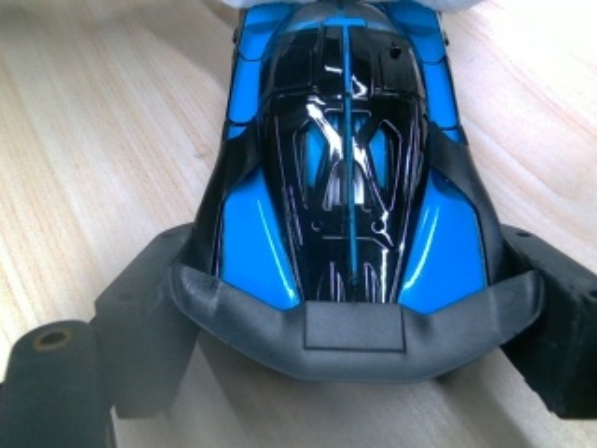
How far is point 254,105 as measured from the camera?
0.108 m

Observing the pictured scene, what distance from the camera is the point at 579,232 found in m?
0.114

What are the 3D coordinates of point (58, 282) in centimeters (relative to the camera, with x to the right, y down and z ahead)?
(-6.5, 1.6, 11.0)

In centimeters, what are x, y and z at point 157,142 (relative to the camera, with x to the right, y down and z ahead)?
(-4.7, -2.7, 13.5)

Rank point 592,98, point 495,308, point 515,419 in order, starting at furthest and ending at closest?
1. point 592,98
2. point 515,419
3. point 495,308

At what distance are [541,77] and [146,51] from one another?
0.150 metres

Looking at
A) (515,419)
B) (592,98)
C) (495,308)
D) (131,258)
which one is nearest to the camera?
(495,308)

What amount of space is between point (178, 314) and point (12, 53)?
15.3 cm

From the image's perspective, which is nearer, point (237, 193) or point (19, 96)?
point (237, 193)

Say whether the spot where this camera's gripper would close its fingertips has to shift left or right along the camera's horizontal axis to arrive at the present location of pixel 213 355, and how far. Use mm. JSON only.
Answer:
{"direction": "left", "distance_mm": 31}

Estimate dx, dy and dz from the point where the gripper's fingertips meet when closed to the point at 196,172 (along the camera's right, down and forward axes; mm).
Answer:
(-42, -23, 16)

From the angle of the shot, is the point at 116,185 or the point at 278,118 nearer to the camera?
the point at 278,118

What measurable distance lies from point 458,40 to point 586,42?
0.165 ft

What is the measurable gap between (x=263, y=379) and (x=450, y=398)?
0.044 metres

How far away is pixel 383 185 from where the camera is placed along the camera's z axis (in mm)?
88

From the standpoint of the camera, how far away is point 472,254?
0.071m

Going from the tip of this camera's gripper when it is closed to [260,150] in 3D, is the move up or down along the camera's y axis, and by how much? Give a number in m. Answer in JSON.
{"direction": "up", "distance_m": 0.024}

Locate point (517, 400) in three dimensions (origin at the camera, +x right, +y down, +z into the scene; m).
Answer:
(0.051, 0.041, 0.093)

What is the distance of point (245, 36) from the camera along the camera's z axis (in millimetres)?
125

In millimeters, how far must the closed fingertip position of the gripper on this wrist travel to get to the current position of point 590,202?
78

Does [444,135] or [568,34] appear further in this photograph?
[568,34]

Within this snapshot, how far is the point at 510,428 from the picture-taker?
0.294 ft

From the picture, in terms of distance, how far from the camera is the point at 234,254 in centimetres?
7.5

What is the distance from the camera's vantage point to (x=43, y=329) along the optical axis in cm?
6.1

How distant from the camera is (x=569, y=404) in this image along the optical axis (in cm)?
6.5

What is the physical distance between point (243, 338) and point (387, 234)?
0.038 meters

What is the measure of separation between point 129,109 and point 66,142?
24mm
